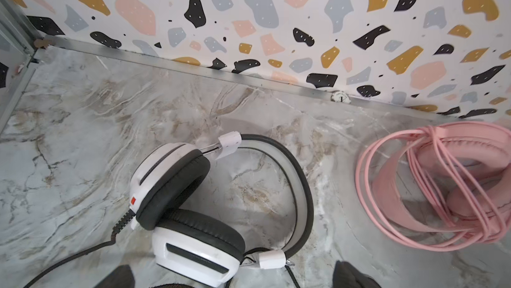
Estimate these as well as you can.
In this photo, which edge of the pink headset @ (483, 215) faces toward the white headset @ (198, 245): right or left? left
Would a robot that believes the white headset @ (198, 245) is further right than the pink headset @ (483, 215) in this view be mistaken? yes
